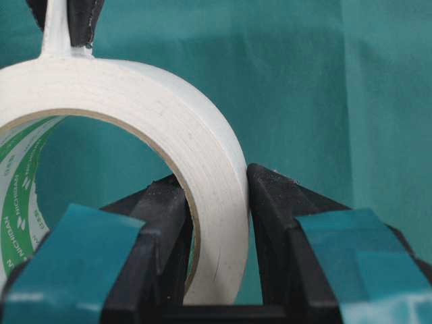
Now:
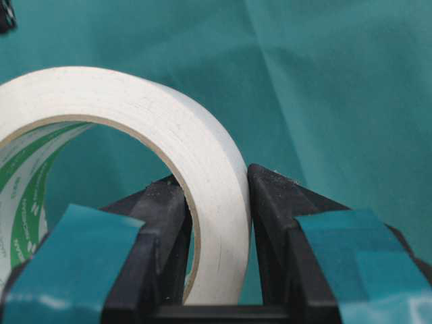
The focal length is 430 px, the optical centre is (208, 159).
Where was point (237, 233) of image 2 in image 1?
moved
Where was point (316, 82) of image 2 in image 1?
[388, 84]
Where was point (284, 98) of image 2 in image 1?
[353, 91]
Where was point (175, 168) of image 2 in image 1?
moved
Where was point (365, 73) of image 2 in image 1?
out of view
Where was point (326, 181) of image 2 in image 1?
[371, 183]
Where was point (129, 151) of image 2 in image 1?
hidden
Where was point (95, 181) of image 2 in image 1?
hidden
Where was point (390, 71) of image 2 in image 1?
out of view
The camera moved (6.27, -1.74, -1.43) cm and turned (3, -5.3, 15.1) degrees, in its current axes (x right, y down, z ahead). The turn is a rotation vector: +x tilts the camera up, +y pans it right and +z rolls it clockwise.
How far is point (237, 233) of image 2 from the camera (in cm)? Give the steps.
In image 1: it moved, so can't triangulate
Depth: about 12.6 cm
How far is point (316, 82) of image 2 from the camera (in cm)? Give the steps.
In image 1: (388, 84)
Lens distortion: small
Corrected for the turn = (388, 84) rotated by (-3, 5.3, -15.1) degrees = (410, 53)
Shift in x = 410 - 316 = 94 px
Pixels from centre = 410 - 208 = 202 px
Depth = (focal length * move right - pixels from centre * move ahead) / shift = (430 * 6.27 - 202 * (-1.43)) / 94 = (2696.1 - (-288.86)) / 94 = 2984.96 / 94 = 31.8 cm
